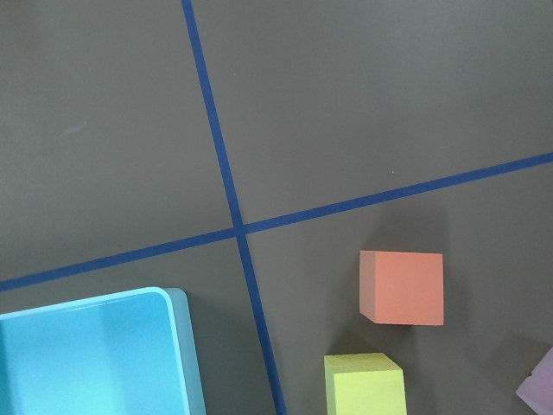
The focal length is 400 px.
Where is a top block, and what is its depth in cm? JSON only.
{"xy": [400, 283], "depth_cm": 34.3}
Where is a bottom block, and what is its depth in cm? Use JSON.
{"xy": [364, 382], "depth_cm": 33.7}
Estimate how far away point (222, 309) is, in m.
0.400
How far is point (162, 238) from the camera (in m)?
0.404
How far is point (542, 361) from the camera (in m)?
0.404
